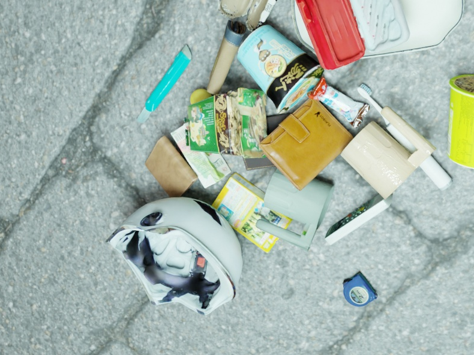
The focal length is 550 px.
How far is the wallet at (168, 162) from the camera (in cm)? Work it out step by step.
Edges: (153, 146), (186, 190)
Real size: about 10.3 cm
Size in the image = sqrt((186 - 153)^2 + (190 - 146)^2) = 55 px
Distance = focal length * real size / size in the image = 550 * 10.3 / 55 = 103.0 cm
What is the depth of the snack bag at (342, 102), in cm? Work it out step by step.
Edges: (315, 86), (363, 118)
Real size: about 9.8 cm
Size in the image = sqrt((363 - 315)^2 + (118 - 86)^2) = 58 px
Distance = focal length * real size / size in the image = 550 * 9.8 / 58 = 92.9 cm
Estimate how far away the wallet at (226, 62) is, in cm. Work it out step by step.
Edges: (238, 21), (212, 95)
Real size: about 13.3 cm
Size in the image = sqrt((238 - 212)^2 + (95 - 21)^2) = 78 px
Distance = focal length * real size / size in the image = 550 * 13.3 / 78 = 93.8 cm
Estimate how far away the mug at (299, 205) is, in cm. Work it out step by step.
Edges: (317, 178), (293, 244)
Real size: about 12.2 cm
Size in the image = sqrt((317 - 293)^2 + (244 - 178)^2) = 70 px
Distance = focal length * real size / size in the image = 550 * 12.2 / 70 = 95.9 cm
